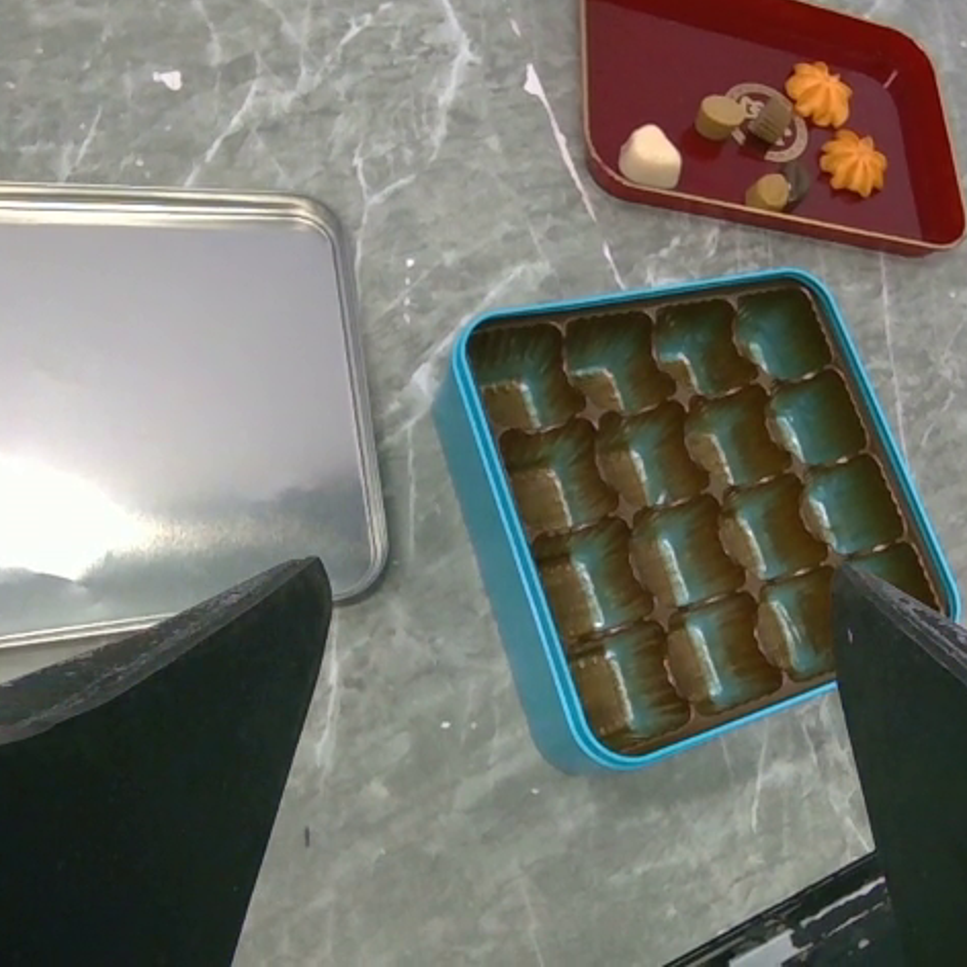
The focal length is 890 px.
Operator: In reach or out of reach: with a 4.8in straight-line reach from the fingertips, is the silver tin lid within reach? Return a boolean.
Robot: False
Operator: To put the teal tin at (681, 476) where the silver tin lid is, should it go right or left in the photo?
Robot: Left
